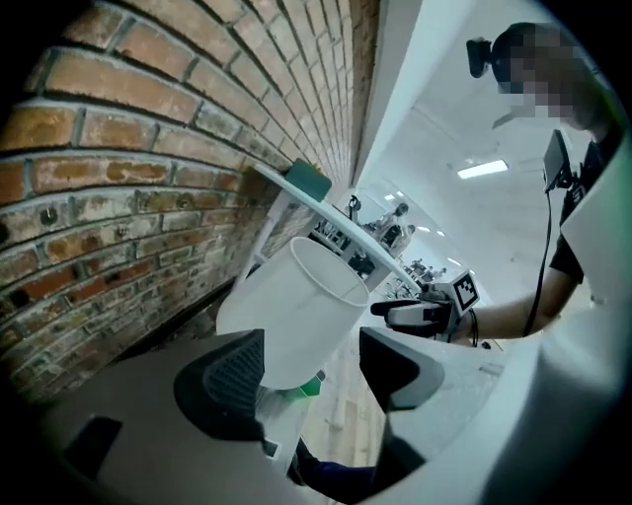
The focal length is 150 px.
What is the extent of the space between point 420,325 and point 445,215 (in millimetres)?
4674

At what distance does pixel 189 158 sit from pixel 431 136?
377.1 cm

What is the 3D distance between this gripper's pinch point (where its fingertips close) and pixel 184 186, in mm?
372

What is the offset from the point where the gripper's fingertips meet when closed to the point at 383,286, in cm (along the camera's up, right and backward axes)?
(-75.4, 174.6, -347.1)

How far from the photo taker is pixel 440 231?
11.790 feet

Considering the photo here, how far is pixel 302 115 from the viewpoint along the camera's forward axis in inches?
15.56

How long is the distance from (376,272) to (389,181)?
3891 millimetres

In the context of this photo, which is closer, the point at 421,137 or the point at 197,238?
the point at 197,238

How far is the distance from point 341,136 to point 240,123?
2.558ft

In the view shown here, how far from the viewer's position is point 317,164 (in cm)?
81.4

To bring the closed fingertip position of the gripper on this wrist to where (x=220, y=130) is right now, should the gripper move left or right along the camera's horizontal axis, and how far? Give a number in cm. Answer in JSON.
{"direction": "left", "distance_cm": 20.2}

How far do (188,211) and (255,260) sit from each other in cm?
25.2

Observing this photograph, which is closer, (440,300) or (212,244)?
(440,300)

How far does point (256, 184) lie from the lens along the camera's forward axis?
47.5 centimetres

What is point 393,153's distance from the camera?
9.744ft

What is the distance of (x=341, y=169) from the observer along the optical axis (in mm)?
1425

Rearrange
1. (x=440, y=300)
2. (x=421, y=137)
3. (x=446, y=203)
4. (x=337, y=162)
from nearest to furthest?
(x=440, y=300), (x=337, y=162), (x=421, y=137), (x=446, y=203)

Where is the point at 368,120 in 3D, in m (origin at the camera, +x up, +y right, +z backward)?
(0.963, 0.387, -0.825)

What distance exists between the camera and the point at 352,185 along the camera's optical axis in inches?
131.37

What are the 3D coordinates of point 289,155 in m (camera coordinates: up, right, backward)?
(0.390, -0.097, -0.519)

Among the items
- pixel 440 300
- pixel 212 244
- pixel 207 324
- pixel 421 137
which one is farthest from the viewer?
pixel 421 137

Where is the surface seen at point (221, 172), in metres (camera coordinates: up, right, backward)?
(0.207, -0.232, -0.311)

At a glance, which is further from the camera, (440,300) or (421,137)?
(421,137)

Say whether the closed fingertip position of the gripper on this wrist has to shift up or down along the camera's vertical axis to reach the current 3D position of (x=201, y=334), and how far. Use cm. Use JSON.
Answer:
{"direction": "down", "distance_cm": 32.5}

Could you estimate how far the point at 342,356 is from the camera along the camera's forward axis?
1018mm

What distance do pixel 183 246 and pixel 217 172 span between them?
0.738 ft

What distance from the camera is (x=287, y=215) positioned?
1015mm
